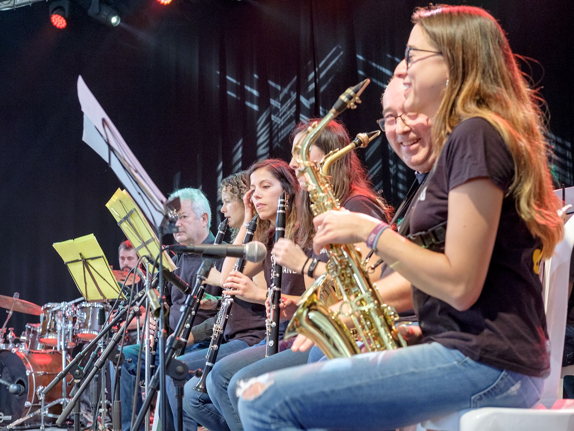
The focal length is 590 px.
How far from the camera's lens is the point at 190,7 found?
7636mm

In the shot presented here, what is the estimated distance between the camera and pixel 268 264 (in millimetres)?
3500

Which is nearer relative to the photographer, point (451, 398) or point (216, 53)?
point (451, 398)

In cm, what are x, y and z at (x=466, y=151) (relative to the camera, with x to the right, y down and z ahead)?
(42, -15, 140)

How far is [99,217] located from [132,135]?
1180 millimetres

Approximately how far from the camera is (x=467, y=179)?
1.37m

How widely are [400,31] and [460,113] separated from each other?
493 cm

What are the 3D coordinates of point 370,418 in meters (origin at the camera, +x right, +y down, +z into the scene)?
(0.20, 0.47, 1.39)

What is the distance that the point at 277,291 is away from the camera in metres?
2.90

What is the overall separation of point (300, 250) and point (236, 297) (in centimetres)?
139

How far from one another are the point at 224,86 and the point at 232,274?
4.52 meters

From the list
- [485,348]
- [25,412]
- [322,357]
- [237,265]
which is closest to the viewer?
[485,348]

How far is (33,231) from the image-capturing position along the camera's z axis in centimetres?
812

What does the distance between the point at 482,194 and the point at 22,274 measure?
7892 mm

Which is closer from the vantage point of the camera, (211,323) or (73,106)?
(211,323)

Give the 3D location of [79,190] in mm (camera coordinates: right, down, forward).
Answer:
(-2806, -342, 7989)

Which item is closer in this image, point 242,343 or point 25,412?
point 242,343

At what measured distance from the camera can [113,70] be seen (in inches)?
315

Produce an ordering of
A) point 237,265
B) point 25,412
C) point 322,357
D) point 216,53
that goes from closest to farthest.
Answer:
1. point 322,357
2. point 237,265
3. point 25,412
4. point 216,53

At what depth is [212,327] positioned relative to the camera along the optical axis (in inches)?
161

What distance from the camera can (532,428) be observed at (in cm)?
144

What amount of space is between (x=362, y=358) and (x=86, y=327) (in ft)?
17.7

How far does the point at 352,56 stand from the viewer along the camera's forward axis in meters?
6.40
